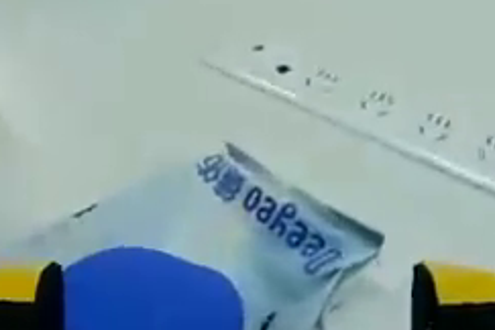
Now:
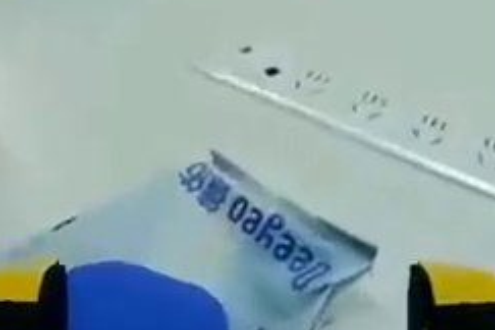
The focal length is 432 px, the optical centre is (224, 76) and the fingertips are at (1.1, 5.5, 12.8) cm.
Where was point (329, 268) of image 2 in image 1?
[340, 254]
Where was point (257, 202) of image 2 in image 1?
[271, 192]
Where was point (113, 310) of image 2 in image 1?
[128, 295]
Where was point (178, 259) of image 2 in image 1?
[195, 245]
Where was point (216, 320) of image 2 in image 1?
[232, 303]
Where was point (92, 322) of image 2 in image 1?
[106, 308]
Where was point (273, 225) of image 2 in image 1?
[287, 213]
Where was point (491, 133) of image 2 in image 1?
[494, 132]
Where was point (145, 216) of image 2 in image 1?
[162, 205]
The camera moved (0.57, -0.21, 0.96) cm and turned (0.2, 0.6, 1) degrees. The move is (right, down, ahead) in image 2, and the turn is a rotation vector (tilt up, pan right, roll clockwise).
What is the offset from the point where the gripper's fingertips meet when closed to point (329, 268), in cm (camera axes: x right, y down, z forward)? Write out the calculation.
In image 1: (340, 254)
Lens distortion: too large to triangulate
Depth by eye ≈ 15.5 cm
Right of the camera ≈ 4.2 cm
Down from the camera ≈ 7.6 cm
From the fingertips = (right, down, depth) - fingertips = (4.2, 7.6, 15.5) - (1.1, 5.5, 12.8) = (3.1, 2.1, 2.7) cm
If I closed now, would that point be between the fingertips? no
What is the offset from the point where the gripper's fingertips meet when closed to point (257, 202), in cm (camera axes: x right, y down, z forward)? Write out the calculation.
In image 1: (271, 192)
Lens distortion: too large to triangulate
Depth by eye ≈ 18.3 cm
Right of the camera ≈ 1.5 cm
Down from the camera ≈ 5.5 cm
From the fingertips = (right, down, depth) - fingertips = (1.5, 5.5, 18.3) - (1.1, 5.5, 12.8) = (0.4, 0.0, 5.5) cm
If I closed now, would that point be between the fingertips? no
